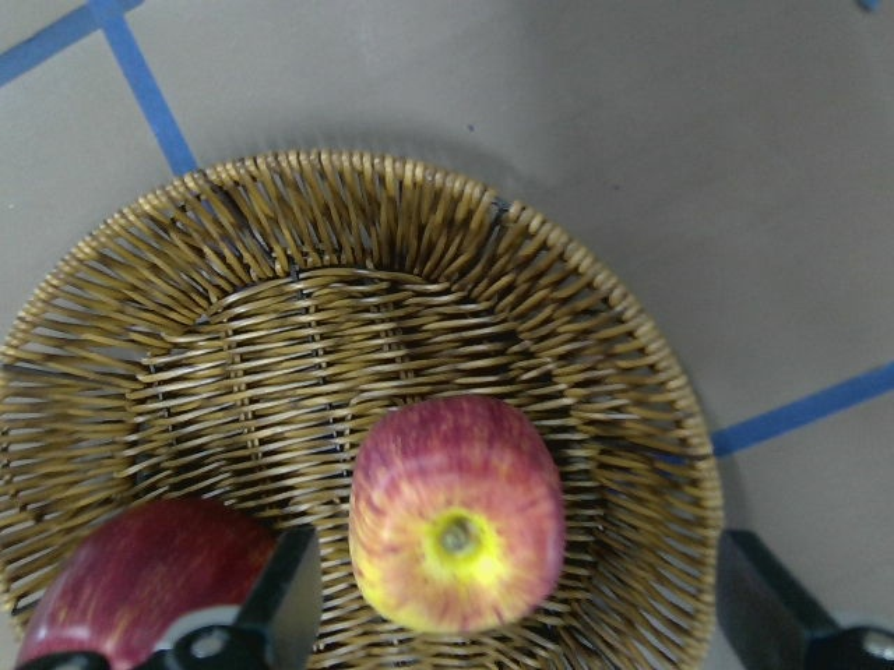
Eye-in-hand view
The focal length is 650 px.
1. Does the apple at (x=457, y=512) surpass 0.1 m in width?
No
